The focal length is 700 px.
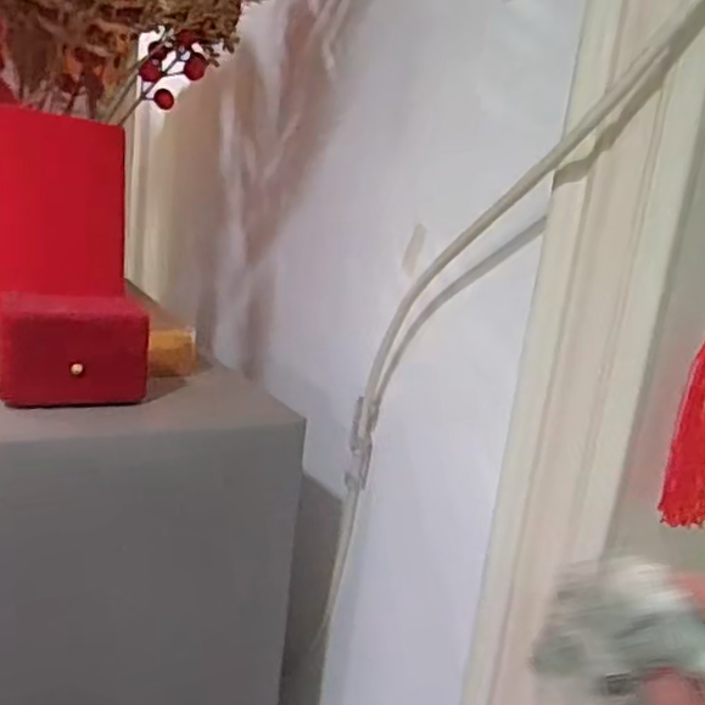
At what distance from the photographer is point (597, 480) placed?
12.51 inches

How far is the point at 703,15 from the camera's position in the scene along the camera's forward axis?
27.3 centimetres

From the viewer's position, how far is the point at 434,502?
0.434m

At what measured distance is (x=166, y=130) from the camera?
2.981 feet

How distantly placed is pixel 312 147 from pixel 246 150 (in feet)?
0.444

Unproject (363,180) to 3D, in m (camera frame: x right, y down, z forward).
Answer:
(0.009, -0.121, 0.506)

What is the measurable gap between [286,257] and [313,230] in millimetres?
52

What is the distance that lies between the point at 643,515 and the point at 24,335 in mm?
325

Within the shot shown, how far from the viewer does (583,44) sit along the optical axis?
31.9 cm

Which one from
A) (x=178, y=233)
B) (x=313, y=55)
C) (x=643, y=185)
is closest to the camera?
(x=643, y=185)

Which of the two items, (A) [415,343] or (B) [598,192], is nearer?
(B) [598,192]

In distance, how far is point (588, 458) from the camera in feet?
1.049

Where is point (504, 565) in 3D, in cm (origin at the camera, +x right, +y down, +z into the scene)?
(8.0, 11.2, 35.8)

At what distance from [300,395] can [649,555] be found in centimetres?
33.4

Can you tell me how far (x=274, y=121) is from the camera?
63.2 centimetres

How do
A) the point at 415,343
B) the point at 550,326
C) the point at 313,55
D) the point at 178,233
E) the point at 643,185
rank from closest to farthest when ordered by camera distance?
the point at 643,185 < the point at 550,326 < the point at 415,343 < the point at 313,55 < the point at 178,233

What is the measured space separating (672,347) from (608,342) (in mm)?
28

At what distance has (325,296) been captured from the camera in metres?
0.552

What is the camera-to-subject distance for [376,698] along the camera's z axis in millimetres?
483

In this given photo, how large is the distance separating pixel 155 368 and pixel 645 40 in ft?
1.161

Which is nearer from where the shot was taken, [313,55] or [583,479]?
[583,479]

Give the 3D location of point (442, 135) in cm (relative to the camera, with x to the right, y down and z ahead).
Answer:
(5.5, -12.8, 42.2)

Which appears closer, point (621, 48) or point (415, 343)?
point (621, 48)
